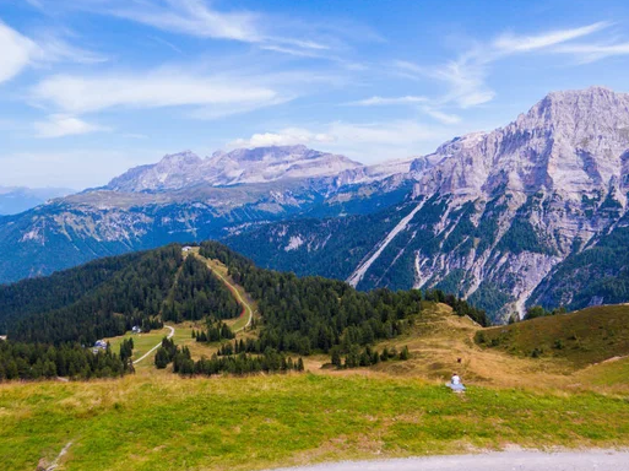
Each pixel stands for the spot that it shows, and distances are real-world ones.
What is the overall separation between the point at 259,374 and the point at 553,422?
27.5m

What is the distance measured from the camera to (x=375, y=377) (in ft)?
132

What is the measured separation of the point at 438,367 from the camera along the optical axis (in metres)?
52.9

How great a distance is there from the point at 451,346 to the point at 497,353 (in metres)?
8.47

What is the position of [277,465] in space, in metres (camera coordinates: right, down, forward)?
(-2.06, 12.88, 22.86)

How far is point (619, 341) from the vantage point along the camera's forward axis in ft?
193

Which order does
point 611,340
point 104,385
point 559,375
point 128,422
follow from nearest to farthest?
point 128,422 < point 104,385 < point 559,375 < point 611,340

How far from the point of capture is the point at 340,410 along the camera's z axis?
3019 centimetres

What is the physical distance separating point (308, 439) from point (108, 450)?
11945mm

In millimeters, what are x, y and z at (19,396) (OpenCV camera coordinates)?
(-23127, 12678, 32091)

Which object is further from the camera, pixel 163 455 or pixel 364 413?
pixel 364 413

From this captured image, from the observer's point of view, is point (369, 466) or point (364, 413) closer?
point (369, 466)

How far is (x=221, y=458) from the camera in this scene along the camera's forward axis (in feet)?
77.3

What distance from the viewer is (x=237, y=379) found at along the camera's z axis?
3857 cm

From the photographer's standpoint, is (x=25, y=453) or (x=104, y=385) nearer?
(x=25, y=453)

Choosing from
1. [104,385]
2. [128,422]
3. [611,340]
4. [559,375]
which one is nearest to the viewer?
[128,422]

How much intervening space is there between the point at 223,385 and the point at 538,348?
53234 millimetres

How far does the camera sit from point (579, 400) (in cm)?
3387

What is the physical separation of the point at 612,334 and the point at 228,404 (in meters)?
59.9

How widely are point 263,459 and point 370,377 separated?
18.5m

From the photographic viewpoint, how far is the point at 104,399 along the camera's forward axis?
31.1 m

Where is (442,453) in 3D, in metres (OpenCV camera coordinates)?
(7.66, 13.13, 24.63)

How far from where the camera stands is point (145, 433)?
2639 cm
